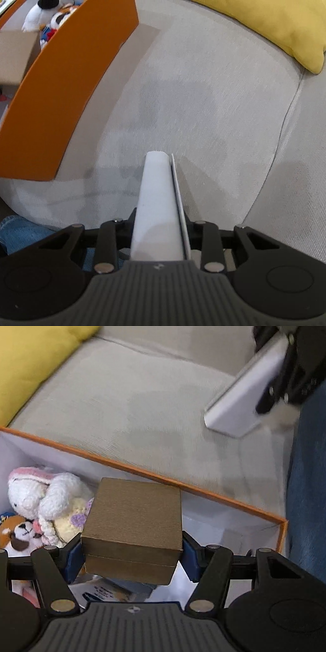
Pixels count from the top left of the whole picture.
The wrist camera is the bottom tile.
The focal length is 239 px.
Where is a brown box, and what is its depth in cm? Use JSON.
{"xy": [132, 522], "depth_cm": 13.3}
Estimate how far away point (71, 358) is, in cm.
42.6
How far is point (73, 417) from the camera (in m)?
0.36
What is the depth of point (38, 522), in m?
0.24
